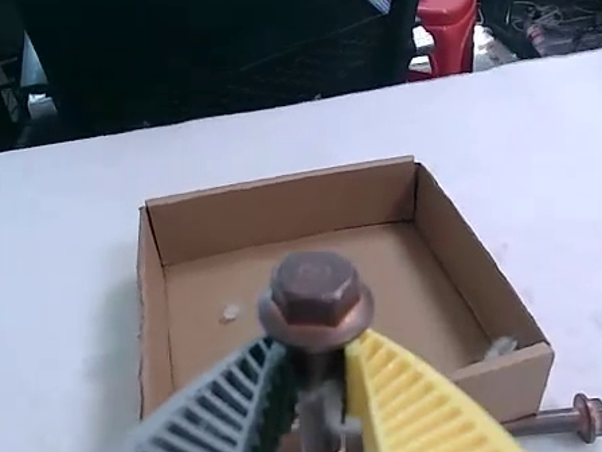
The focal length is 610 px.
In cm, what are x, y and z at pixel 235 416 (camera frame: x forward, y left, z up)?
(9.6, 1.0, -3.0)

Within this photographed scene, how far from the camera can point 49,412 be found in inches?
9.58

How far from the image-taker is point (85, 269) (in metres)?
0.30

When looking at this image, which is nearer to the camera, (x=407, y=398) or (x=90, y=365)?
(x=407, y=398)

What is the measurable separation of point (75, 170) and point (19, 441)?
0.16 metres

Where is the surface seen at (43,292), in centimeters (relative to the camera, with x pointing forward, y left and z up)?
(28.2, 11.5, -3.0)

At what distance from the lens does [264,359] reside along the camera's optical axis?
0.377 ft

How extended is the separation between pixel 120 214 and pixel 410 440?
262mm

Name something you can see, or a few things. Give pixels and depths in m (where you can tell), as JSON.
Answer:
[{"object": "box", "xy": [155, 258]}, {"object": "copper bolt", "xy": [317, 339], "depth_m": 0.116}]

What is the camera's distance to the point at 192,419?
0.313ft

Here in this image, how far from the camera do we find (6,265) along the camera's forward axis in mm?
289

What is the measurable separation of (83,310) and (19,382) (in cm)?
4.2

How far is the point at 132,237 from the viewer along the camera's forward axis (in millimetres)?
317

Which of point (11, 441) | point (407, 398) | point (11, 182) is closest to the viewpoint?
point (407, 398)

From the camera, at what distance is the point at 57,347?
264 millimetres

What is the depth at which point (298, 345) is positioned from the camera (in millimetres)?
118

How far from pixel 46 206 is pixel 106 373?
107 mm
